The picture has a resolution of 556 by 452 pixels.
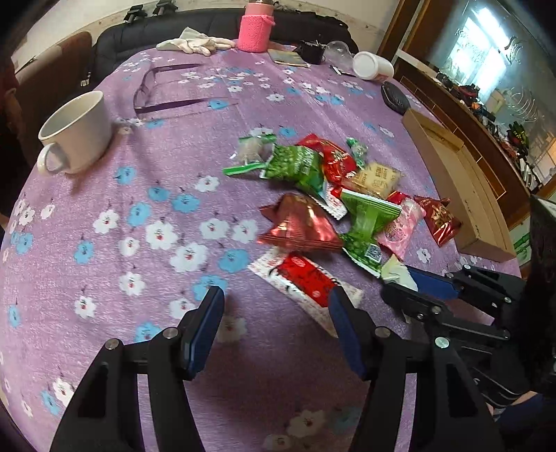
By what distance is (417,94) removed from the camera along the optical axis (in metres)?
0.87

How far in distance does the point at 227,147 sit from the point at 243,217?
86mm

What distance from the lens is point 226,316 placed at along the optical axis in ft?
0.42

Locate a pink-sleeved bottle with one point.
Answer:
(255, 25)

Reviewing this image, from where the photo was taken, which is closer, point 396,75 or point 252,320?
point 252,320

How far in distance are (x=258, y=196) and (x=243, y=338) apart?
11.2cm

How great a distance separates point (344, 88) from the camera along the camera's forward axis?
0.35 meters

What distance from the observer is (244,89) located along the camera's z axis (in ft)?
0.88

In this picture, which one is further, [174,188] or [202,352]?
[174,188]

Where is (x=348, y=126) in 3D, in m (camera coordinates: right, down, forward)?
(0.102, -0.153, 0.264)

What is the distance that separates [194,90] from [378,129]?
292mm

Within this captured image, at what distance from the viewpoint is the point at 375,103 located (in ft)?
1.15

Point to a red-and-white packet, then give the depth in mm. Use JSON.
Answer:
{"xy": [306, 284], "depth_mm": 133}

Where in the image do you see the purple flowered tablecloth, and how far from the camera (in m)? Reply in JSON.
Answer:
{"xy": [138, 194], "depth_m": 0.153}

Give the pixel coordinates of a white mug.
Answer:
[76,132]

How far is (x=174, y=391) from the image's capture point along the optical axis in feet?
0.15

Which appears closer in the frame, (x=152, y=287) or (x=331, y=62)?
(x=152, y=287)

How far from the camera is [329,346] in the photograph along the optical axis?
130mm

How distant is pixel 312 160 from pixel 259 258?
93mm

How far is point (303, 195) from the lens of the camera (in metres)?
0.19

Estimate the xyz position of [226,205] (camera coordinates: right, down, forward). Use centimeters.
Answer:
(-4.1, -2.3, 16.8)
